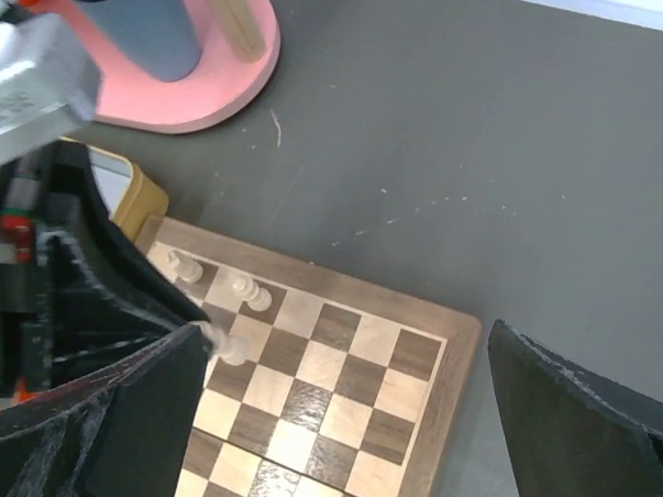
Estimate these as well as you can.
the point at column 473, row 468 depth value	341 millimeters
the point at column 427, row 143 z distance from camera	435 millimeters
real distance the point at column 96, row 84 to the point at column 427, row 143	309 millimeters
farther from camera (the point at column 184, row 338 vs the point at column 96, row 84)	the point at column 96, row 84
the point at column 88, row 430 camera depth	83 millimeters
